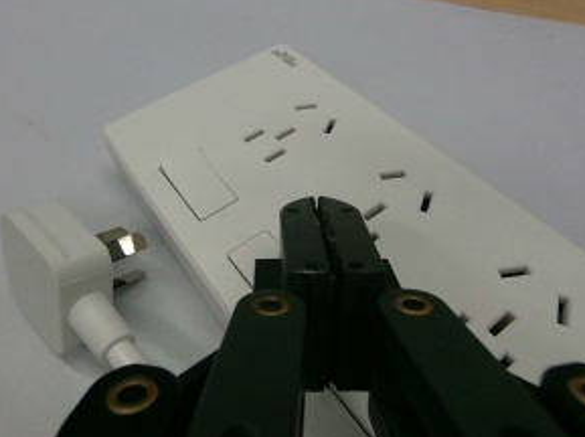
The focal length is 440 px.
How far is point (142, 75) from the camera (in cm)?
22.5
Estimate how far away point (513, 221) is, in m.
0.122
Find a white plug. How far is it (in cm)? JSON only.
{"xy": [59, 259], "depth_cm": 11.2}
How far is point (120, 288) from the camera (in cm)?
14.7
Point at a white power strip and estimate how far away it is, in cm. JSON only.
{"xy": [266, 138], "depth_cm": 15.1}
